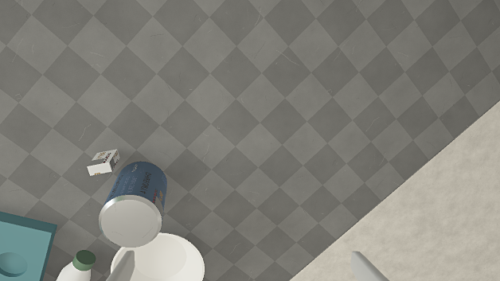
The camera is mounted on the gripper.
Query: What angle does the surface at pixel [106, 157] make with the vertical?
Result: 0°.
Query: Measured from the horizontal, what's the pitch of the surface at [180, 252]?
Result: 1°.
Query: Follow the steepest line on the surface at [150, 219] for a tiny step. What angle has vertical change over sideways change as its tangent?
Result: 0°.
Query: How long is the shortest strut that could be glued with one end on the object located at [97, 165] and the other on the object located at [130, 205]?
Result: 0.015 meters.
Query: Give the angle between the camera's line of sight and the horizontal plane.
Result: 68°.
